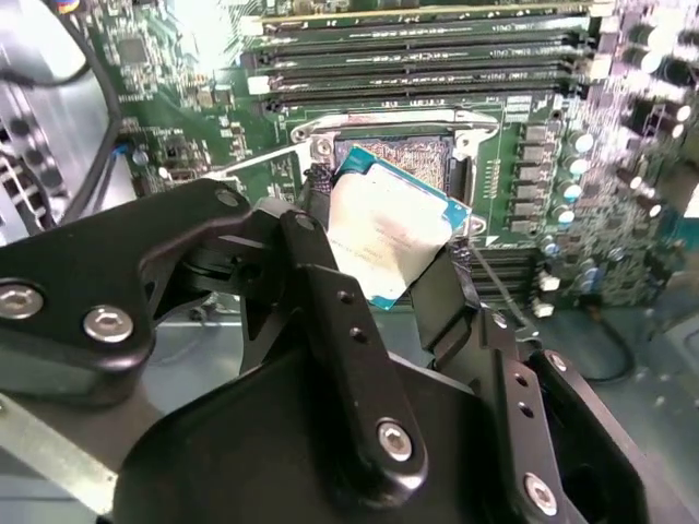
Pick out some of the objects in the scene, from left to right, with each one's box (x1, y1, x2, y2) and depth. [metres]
- black cable: [49, 7, 121, 224], 0.193 m
- green motherboard: [87, 0, 687, 305], 0.208 m
- black RAM slot: [263, 81, 578, 112], 0.202 m
- black RAM slot: [270, 64, 570, 93], 0.196 m
- black RAM slot: [273, 56, 564, 82], 0.197 m
- silver cylindrical capacitor: [537, 235, 560, 257], 0.241 m
- silver cylindrical capacitor: [550, 202, 574, 226], 0.229 m
- silver cylindrical capacitor: [557, 179, 583, 203], 0.221 m
- silver cylindrical capacitor: [561, 155, 590, 179], 0.214 m
- silver cylindrical capacitor: [567, 131, 595, 154], 0.207 m
- black cable: [583, 314, 638, 385], 0.231 m
- silver cylindrical capacitor: [624, 48, 663, 74], 0.187 m
- silver cylindrical capacitor: [630, 24, 677, 52], 0.183 m

